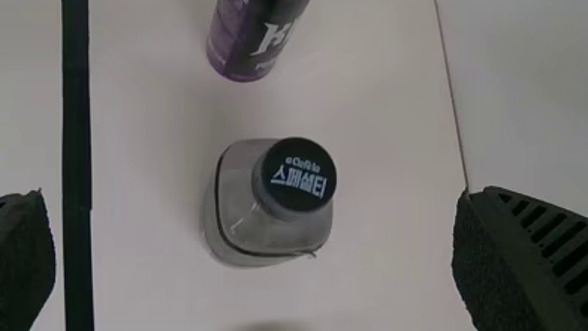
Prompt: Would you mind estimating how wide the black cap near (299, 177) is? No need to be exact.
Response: 4 centimetres

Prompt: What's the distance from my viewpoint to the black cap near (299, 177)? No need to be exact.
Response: 29 centimetres

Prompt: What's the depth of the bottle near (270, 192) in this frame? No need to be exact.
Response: 28 centimetres

